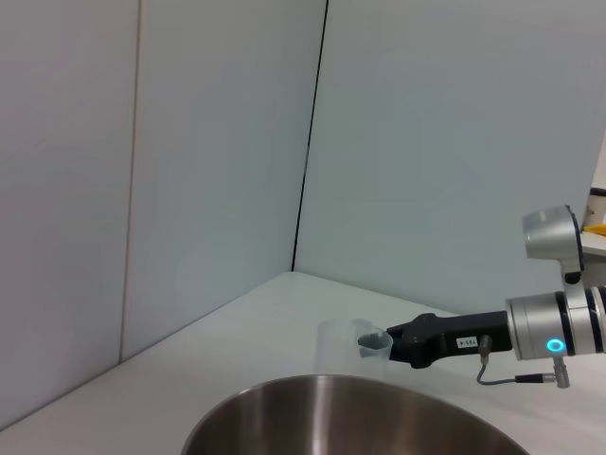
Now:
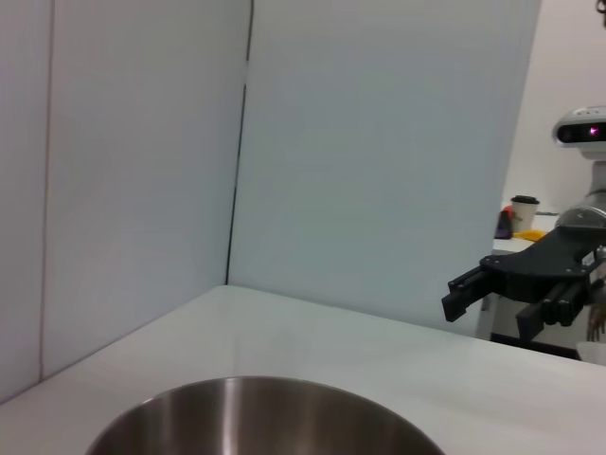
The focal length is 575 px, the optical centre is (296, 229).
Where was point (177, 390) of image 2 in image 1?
[270, 383]
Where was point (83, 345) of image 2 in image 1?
[161, 328]
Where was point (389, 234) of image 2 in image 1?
[466, 227]
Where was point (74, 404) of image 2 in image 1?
[154, 388]
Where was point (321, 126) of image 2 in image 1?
[399, 113]
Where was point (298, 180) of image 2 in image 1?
[372, 168]
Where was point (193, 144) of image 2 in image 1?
[269, 129]
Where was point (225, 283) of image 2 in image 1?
[291, 270]
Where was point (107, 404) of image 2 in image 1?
[186, 389]
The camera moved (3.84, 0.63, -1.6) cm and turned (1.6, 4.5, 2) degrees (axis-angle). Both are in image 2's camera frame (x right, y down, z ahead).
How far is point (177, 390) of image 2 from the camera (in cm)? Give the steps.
Same point in image 1: (270, 383)
Lens distortion: small
With the camera's turn undone = (270, 383) rotated by (-1.6, -4.5, -2) degrees = (230, 403)
Parallax in x = 230 - 177 = 53 px
Pixels from centre = 230 - 296 = -66 px
Depth = (focal length * move right - pixels from centre * move ahead) / parallax = (575 * 3.84 - (-66) * (-1.6)) / 53 = (2208 - 105.6) / 53 = 2102.4 / 53 = 39.7 cm
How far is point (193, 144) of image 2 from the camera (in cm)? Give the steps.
Same point in image 1: (269, 129)
Lens distortion: small
With the camera's turn undone = (269, 129) rotated by (-1.6, -4.5, -2) degrees = (220, 147)
Parallax in x = 220 - 193 = 27 px
Pixels from centre = 220 - 296 = -76 px
Depth = (focal length * move right - pixels from centre * move ahead) / parallax = (575 * 3.84 - (-76) * (-1.6)) / 27 = (2208 - 121.6) / 27 = 2086.4 / 27 = 77.3 cm
